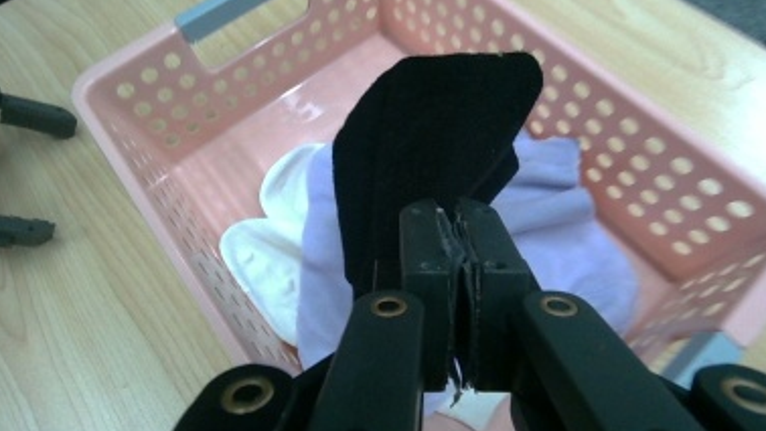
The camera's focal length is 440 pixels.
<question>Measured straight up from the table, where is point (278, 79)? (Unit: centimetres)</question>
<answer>1.7 cm</answer>
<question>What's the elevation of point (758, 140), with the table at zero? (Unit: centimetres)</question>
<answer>0.0 cm</answer>
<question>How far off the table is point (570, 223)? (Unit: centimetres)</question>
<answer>2.0 cm</answer>
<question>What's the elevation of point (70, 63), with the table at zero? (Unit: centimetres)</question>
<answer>0.0 cm</answer>
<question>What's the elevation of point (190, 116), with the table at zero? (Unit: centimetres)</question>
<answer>3.1 cm</answer>
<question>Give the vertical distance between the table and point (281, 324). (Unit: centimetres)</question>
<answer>2.1 cm</answer>
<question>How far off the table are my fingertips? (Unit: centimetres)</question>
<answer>14.8 cm</answer>
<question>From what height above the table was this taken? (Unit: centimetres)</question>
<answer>25.3 cm</answer>
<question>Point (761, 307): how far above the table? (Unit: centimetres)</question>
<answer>8.3 cm</answer>
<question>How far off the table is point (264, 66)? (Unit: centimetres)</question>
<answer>3.3 cm</answer>
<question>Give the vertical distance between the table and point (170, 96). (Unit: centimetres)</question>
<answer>5.1 cm</answer>
